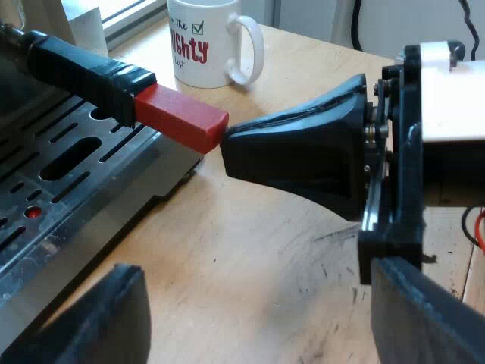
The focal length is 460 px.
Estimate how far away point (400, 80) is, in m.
0.187
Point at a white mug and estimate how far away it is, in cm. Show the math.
Location: (209, 42)
Endpoints: (171, 44), (264, 44)
Size in the image = 264 - 171 = 93 px
True size: about 10.7 cm
Depth = focal length * true size / size in the image = 460 * 10.7 / 93 = 52.9 cm
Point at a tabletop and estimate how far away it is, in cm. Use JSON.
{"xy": [251, 251], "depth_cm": 36.5}
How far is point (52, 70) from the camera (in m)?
0.263
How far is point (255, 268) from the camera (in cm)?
35.4
